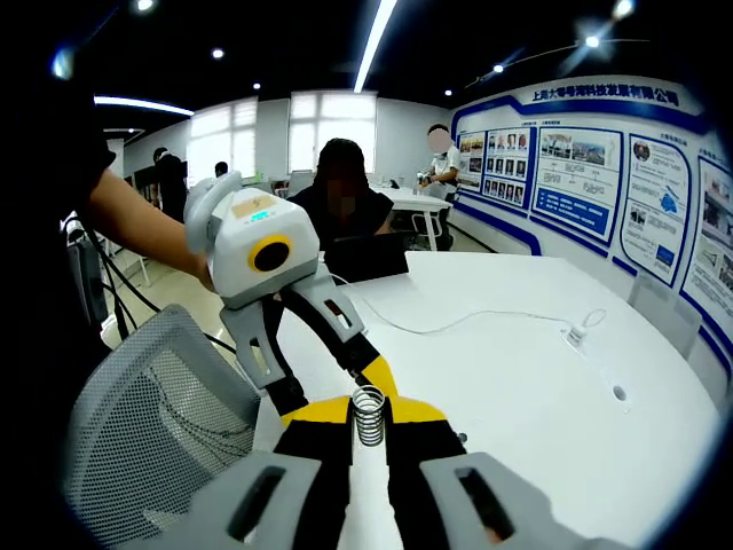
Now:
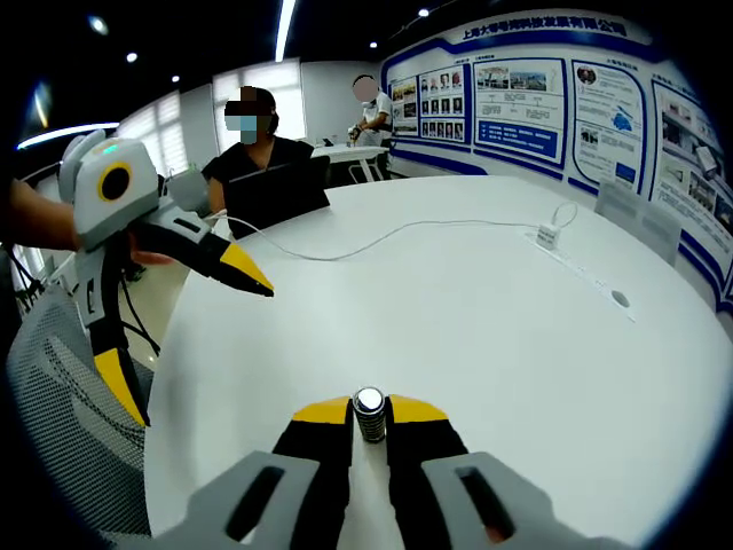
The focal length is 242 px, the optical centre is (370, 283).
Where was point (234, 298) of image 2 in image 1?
hidden
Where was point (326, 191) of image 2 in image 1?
[406, 256]
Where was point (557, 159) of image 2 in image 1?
[605, 237]
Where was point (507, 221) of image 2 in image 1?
[550, 315]
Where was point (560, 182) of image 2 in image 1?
[605, 261]
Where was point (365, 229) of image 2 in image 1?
[441, 308]
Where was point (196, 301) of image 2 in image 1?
[301, 342]
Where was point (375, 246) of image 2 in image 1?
[449, 327]
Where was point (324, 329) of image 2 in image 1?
[415, 390]
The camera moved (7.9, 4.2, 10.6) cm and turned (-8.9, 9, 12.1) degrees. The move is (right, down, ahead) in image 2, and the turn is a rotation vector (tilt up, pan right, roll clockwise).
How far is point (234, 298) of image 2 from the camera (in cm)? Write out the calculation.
Same point in image 1: hidden, so can't triangulate
Depth by eye ≈ 26.9 cm
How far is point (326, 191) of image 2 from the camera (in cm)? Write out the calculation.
Same point in image 1: (406, 256)
Lens distortion: small
With the camera's turn undone = (406, 256) rotated by (8.9, -9, -12.1) degrees = (358, 214)
Shift in x = 358 − 326 = 32 px
Pixels from centre = 358 − 370 = -12 px
Depth = (focal length × move right − pixels from centre × move ahead) / shift = (242 × 7.9 − (-12) × 10.6) / 32 = (1911.8 − (-127.2)) / 32 = 2039 / 32 = 63.7 cm
